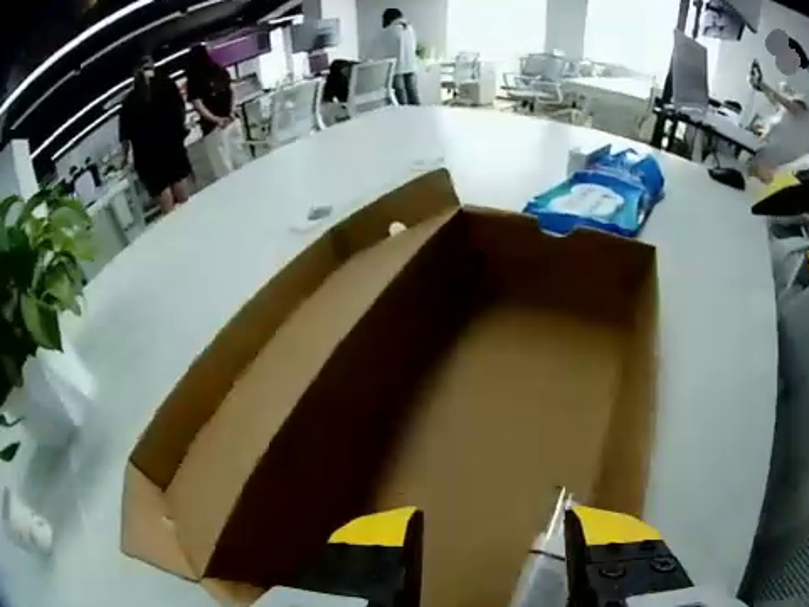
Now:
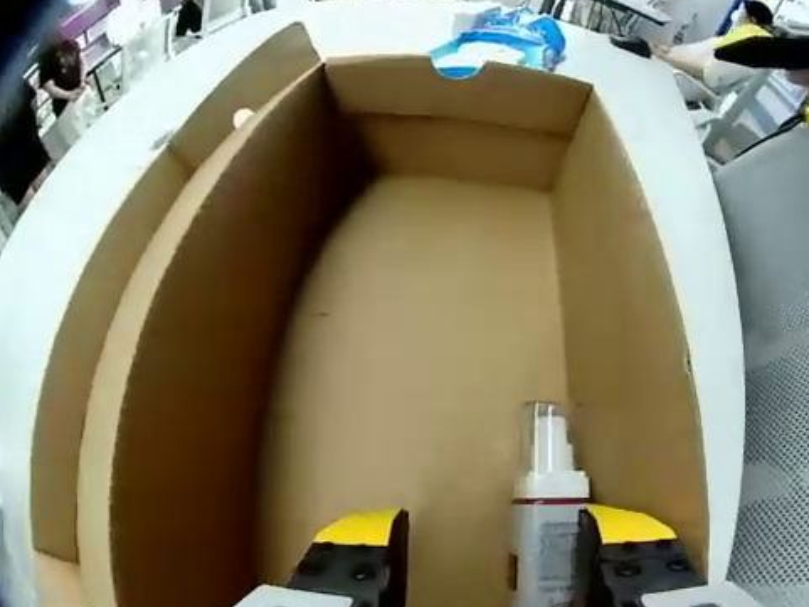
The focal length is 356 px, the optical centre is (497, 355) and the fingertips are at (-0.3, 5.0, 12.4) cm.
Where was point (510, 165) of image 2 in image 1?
[595, 306]
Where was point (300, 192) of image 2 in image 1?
[436, 301]
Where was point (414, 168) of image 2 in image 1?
[523, 296]
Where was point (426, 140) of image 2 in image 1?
[535, 272]
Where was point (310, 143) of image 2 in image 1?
[447, 267]
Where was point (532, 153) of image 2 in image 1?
[611, 299]
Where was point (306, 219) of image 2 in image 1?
[437, 320]
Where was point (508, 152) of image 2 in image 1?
[594, 296]
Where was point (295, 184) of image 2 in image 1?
[433, 295]
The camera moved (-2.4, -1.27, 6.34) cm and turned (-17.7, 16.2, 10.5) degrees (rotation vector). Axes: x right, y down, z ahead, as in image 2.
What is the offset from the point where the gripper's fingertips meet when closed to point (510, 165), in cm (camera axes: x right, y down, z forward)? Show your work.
In image 1: (595, 306)
Lens distortion: noticeable, but triangulation still works here
Corrected for the turn = (595, 306) rotated by (17.7, -16.2, -10.5) degrees = (474, 179)
Disparity in x = 474 - 510 = -36 px
Pixels from centre = 474 - 497 = -23 px
Depth = (focal length * move right - pixels from centre * move ahead) / disparity = (356 * (-2.4) - (-23) * 6.34) / (-36) = (-854.4 - (-145.82)) / (-36) = -708.58 / (-36) = 19.7 cm
Right of the camera ≈ 0.8 cm
Down from the camera ≈ -11.7 cm
From the fingertips = (right, down, depth) - fingertips = (0.8, -11.7, 19.7) - (-0.3, 5.0, 12.4) = (1.1, -16.7, 7.3) cm
Would the fingertips close on that exact spot? no
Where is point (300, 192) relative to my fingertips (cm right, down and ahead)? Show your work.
In image 1: (436, 301)
Lens distortion: too large to triangulate
Depth ≈ 15.2 cm
Right of the camera ≈ -10.4 cm
Down from the camera ≈ -8.5 cm
From the fingertips = (right, down, depth) - fingertips = (-10.4, -8.5, 15.2) - (-0.3, 5.0, 12.4) = (-10.1, -13.5, 2.8) cm
Would the fingertips close on that exact spot? no
